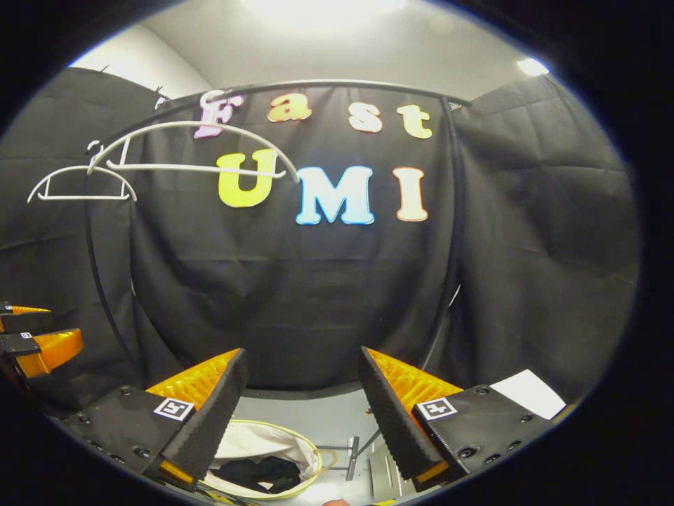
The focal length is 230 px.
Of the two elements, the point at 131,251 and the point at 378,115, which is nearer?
the point at 131,251

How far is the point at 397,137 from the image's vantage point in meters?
0.996

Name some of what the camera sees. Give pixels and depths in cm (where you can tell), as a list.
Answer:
- grey booth floor (309, 415): 97.7 cm
- laundry hamper (302, 450)

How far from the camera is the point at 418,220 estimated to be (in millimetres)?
1013

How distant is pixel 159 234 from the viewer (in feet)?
2.701

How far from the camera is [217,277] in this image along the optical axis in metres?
0.892

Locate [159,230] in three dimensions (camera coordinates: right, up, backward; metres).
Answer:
(-0.839, 0.133, -0.821)

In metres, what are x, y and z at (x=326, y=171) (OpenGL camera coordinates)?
(-0.040, 0.425, -0.970)

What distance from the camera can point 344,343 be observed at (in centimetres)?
103.8

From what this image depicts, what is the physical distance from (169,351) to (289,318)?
2.426 feet

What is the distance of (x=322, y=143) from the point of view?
0.966 meters

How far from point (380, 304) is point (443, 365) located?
0.600 metres

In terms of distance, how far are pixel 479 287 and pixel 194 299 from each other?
1.289 meters

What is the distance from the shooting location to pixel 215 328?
90.9 centimetres

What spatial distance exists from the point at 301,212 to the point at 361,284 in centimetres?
45.4

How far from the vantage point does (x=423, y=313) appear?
111.1 centimetres
